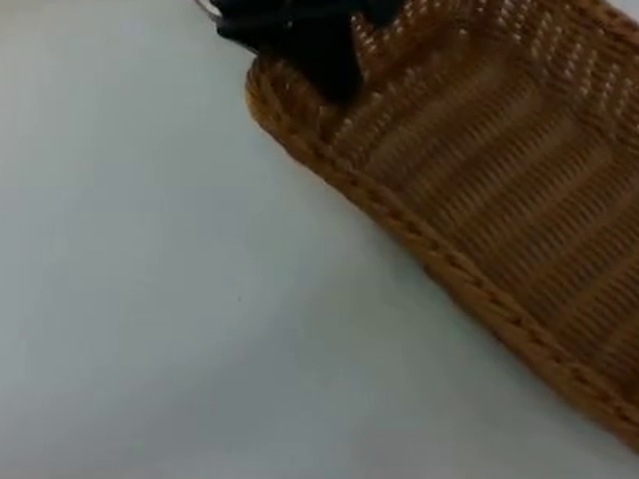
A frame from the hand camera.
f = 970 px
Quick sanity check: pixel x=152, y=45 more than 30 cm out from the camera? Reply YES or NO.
YES
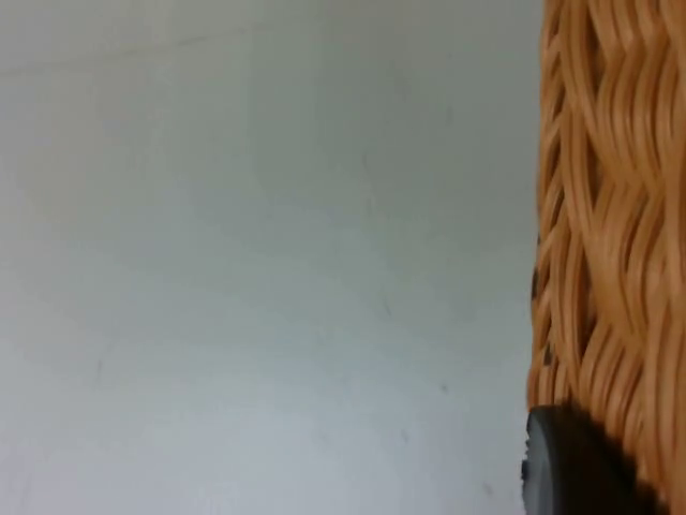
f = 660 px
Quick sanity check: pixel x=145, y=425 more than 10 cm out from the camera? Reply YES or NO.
YES
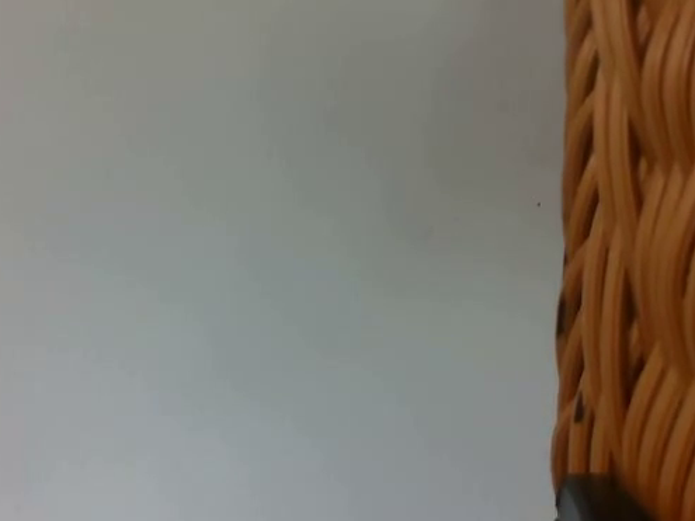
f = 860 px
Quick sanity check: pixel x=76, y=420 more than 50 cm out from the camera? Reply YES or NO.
NO
